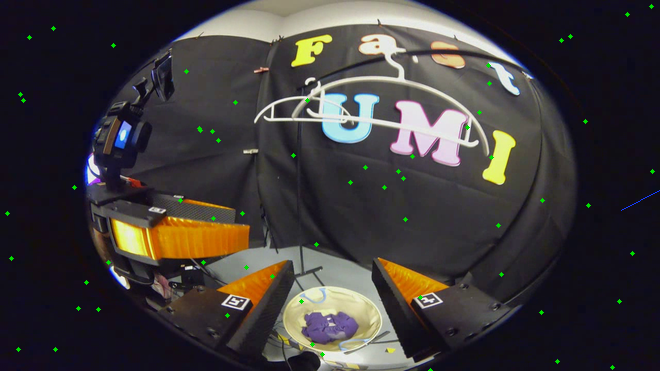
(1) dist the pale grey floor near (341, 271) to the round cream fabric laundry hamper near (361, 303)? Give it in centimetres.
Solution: roughly 54.9 centimeters
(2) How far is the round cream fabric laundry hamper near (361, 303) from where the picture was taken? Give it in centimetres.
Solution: roughly 49.9 centimeters
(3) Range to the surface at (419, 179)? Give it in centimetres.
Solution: roughly 67.6 centimeters
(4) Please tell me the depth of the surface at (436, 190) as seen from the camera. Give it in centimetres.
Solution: roughly 65.0 centimeters
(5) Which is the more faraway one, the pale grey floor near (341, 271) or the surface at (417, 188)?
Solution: the pale grey floor near (341, 271)
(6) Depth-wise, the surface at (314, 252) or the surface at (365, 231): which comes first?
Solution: the surface at (365, 231)
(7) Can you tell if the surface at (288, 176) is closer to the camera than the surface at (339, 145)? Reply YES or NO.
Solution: NO
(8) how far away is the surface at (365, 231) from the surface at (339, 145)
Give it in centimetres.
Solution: roughly 56.5 centimeters
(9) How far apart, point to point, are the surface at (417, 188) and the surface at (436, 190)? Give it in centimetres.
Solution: roughly 9.5 centimeters
